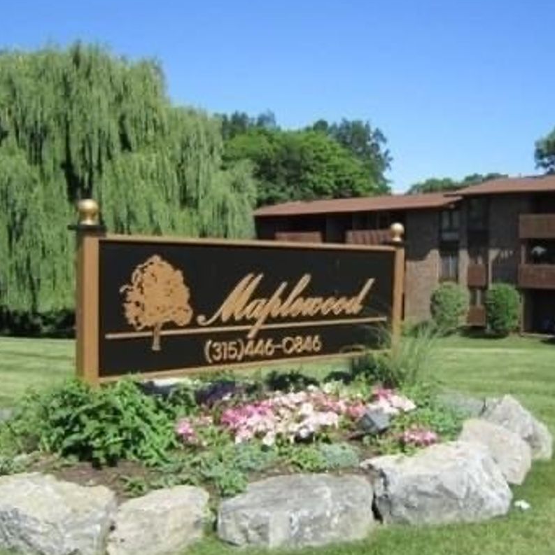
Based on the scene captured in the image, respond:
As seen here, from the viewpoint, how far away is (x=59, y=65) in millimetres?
24150

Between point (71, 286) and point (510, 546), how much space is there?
19610 mm

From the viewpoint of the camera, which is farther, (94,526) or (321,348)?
(321,348)

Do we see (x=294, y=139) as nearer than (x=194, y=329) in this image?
No

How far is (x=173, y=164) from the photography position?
25552mm

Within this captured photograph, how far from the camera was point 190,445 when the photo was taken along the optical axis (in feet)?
20.3

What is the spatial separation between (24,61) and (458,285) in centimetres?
2248

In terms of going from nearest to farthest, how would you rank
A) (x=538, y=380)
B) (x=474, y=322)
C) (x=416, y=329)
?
(x=416, y=329)
(x=538, y=380)
(x=474, y=322)

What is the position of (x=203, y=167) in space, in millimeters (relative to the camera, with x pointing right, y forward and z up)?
(-2137, 26136, 3165)

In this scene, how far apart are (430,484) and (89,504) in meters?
2.05

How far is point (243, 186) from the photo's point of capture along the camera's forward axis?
1131 inches

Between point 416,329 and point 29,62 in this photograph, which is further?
point 29,62

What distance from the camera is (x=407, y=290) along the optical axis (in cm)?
4324

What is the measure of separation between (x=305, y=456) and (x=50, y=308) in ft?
61.7

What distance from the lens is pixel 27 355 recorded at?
15532mm

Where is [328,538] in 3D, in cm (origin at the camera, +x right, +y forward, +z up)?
(29, 518, -150)

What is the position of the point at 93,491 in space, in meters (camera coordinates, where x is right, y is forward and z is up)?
(-1.07, 5.25, -1.24)

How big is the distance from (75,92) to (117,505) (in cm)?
2028

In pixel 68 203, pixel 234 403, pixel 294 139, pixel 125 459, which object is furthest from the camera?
pixel 294 139

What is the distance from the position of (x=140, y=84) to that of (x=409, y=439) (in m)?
20.5

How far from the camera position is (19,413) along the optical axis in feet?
21.8

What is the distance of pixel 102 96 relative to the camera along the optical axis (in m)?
24.2

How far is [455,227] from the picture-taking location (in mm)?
41199
